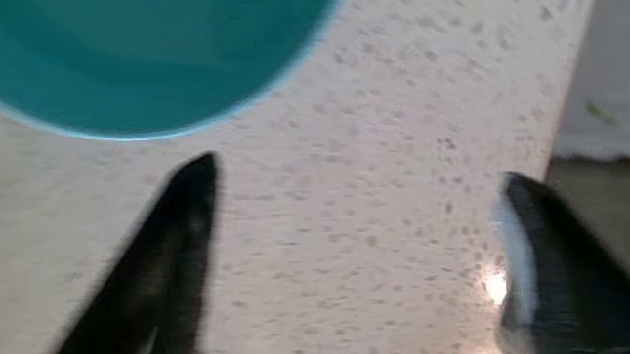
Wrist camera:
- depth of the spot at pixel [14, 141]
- 22.3 cm.
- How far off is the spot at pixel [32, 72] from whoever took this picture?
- 18.1 cm.
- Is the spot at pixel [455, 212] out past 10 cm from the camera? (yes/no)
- Yes.
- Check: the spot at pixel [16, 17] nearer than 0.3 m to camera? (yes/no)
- Yes.
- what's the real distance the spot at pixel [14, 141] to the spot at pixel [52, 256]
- 4.9 cm.
